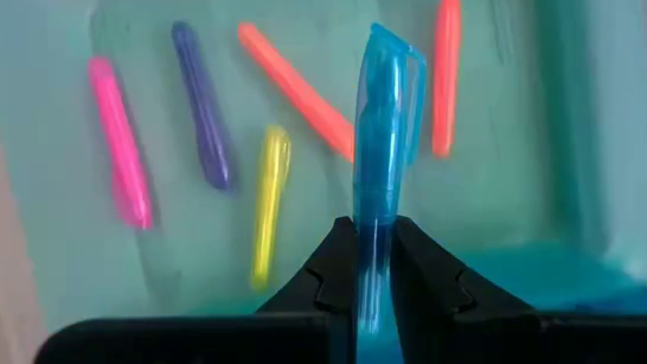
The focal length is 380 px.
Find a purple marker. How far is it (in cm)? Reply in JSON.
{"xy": [215, 153], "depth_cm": 20.6}
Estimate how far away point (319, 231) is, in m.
0.22
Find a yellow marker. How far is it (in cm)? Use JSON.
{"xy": [275, 155], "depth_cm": 20.5}
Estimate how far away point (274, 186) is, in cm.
20.8
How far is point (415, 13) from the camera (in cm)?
21.7
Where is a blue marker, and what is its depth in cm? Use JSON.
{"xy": [375, 186], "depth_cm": 9.1}
